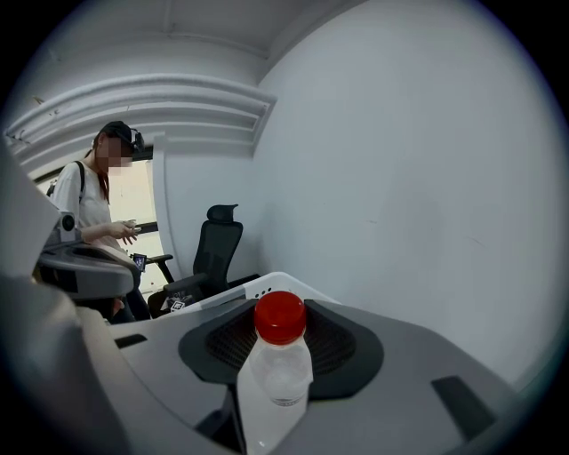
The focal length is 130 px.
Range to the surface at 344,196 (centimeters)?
About 62.7 centimeters
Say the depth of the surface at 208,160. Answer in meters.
About 1.144 meters
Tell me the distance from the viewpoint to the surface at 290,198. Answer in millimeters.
About 963 millimeters
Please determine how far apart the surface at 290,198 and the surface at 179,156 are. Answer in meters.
About 1.138 meters
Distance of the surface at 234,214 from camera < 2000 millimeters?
Yes
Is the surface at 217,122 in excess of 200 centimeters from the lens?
No
